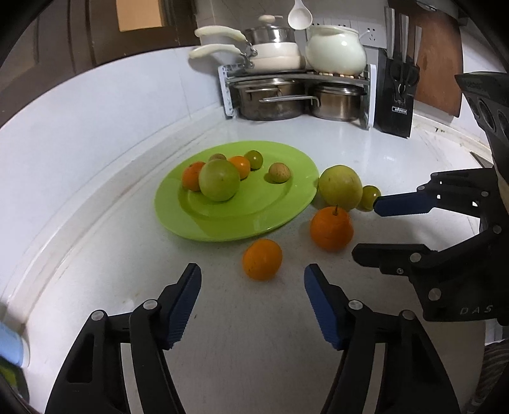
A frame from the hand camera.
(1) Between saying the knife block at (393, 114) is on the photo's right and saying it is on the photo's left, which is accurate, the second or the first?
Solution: the first
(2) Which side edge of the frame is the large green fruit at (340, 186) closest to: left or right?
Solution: right
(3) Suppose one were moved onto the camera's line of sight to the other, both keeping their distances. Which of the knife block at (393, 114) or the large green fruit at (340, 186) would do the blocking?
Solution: the large green fruit
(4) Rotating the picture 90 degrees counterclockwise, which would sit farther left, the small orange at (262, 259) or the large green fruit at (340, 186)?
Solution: the large green fruit
